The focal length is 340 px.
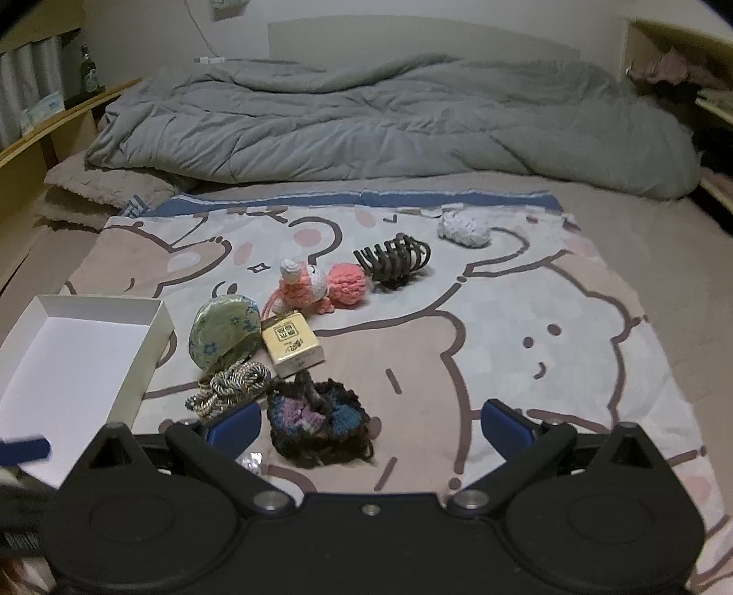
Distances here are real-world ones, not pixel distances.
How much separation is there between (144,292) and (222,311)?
10.58 inches

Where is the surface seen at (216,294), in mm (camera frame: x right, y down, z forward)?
(-221, -36, 447)

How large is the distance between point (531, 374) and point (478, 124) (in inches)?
24.73

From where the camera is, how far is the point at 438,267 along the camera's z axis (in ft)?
1.581

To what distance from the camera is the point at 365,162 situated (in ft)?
2.316

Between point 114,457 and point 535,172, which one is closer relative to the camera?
point 114,457

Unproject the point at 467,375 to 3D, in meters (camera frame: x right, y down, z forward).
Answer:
(0.101, 0.059, 0.351)

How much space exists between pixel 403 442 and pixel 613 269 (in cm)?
45.9

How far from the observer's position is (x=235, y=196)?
688mm

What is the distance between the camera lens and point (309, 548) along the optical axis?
0.145 ft

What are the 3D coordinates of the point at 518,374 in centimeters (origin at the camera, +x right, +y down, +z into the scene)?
(15.9, 6.0, 34.6)

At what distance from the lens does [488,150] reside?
2.288 feet

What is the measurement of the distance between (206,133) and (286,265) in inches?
21.91

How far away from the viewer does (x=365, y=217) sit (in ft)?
1.825

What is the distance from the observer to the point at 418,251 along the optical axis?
0.443 meters

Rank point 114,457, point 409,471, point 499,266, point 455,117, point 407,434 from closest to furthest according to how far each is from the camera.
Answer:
point 114,457 < point 409,471 < point 407,434 < point 499,266 < point 455,117

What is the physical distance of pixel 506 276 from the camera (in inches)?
18.00

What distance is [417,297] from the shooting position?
442 millimetres

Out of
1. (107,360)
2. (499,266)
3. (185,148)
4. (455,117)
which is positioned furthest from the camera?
(455,117)

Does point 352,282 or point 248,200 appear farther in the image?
point 248,200

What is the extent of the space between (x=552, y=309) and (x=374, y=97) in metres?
0.768

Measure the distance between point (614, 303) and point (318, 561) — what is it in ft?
1.672

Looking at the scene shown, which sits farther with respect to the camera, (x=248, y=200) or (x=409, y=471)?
(x=248, y=200)
